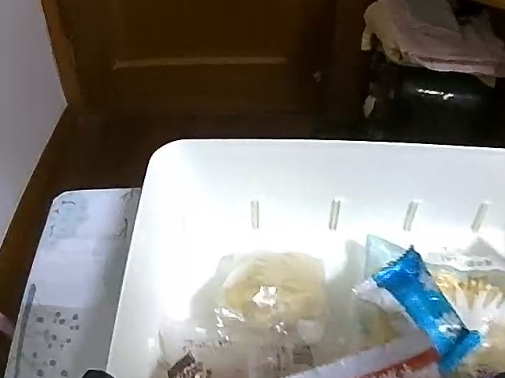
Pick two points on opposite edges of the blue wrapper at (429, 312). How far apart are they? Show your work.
True size ≈ 7.6 cm
Endpoints: (391, 261), (464, 359)
Size in pixels = √((464 − 391)² + (359 − 261)²) = 122 px
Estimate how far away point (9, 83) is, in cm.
105.3
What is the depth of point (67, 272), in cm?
34.6
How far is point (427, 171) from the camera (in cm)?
33.1
